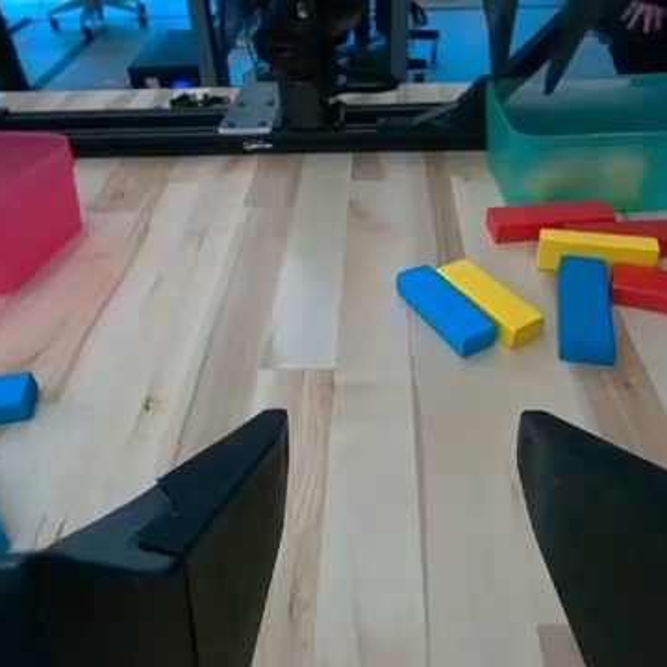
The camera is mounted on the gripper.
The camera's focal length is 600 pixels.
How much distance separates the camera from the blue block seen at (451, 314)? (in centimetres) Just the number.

35.9

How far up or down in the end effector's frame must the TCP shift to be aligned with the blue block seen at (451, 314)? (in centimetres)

5.3 down

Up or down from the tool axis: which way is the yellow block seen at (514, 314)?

down

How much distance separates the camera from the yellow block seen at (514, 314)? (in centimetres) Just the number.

35.7

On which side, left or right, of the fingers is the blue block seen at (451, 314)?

right

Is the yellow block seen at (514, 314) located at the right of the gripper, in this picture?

yes

